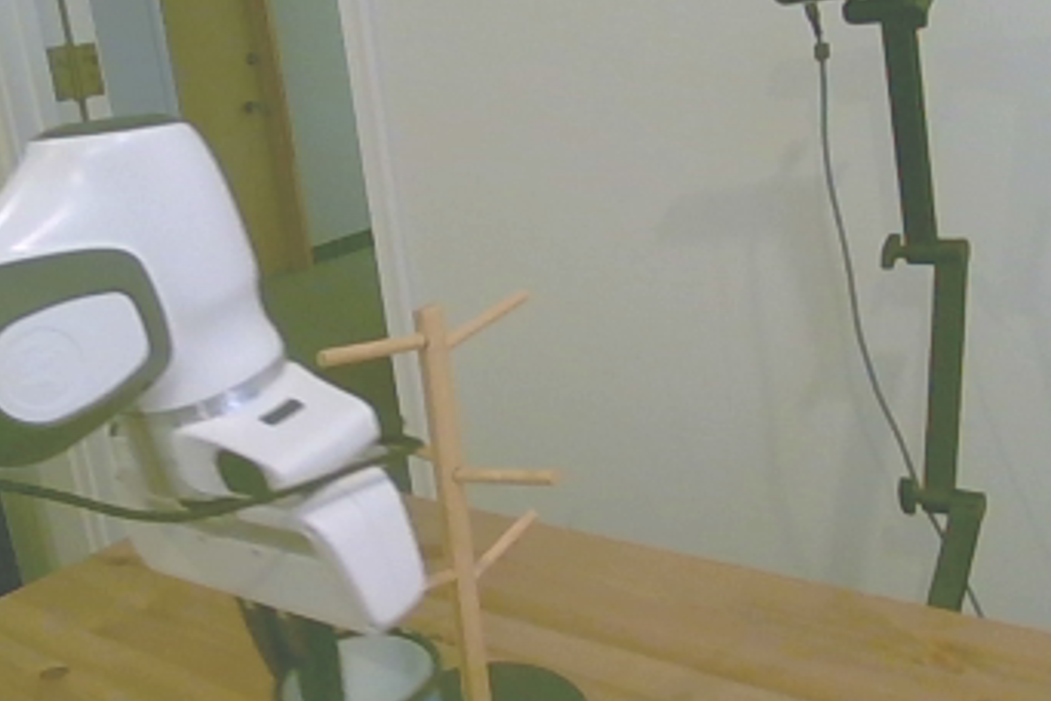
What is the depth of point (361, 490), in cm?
55.6
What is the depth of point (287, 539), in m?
0.583
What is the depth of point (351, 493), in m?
0.553
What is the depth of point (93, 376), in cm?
49.9
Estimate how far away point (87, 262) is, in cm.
50.2
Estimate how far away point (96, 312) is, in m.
0.496
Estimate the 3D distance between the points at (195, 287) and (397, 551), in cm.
15.2
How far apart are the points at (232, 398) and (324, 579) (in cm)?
9.6
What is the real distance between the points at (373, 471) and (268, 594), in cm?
9.8
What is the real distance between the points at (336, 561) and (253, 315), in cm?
12.0
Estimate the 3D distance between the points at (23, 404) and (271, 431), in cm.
11.5
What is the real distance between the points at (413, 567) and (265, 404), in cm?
10.3
